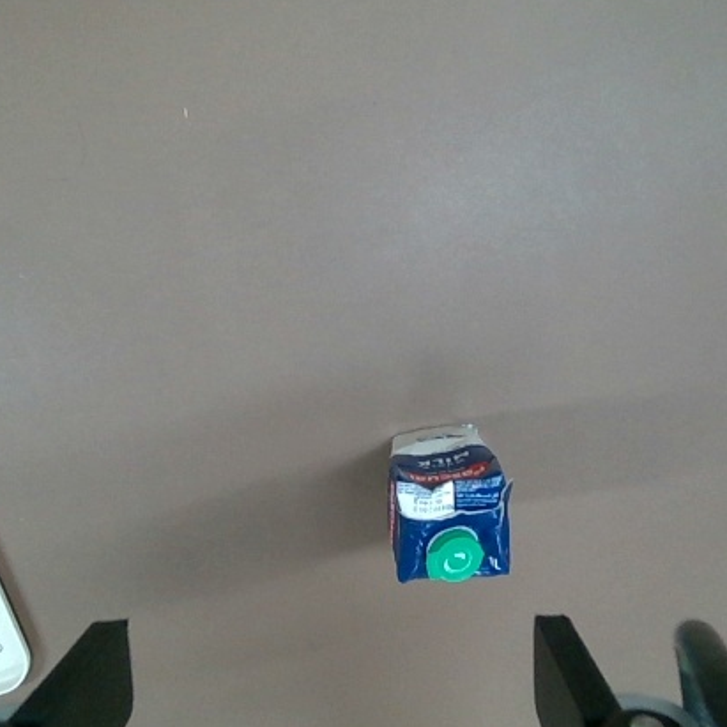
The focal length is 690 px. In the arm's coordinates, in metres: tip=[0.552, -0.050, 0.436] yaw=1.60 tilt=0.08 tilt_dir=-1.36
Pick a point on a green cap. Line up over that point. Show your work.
Green cap: pixel (453, 558)
Going straight down, the gripper lands at: (399, 382)
Offset right in the picture ≈ 0.040 m
Offset up in the picture ≈ -0.079 m
Picture right, in the arm's axes = (cos(yaw), sin(yaw)) = (cos(1.60), sin(1.60)) = (-0.029, 1.000)
Picture up, in the arm's axes = (-sin(yaw), cos(yaw)) = (-1.000, -0.029)
Move = offset right * picture right + offset up * picture up = 0.040 * (-0.029, 1.000) + (-0.079) * (-1.000, -0.029) = (0.078, 0.042) m
New position = tip + move = (0.552, -0.050) + (0.078, 0.042) = (0.630, -0.008) m
Length of the move = sqrt(0.078^2 + 0.042^2) = 0.089 m
Lined up before the move (within 0.02 m)? 0.089 >= 0.02, so no
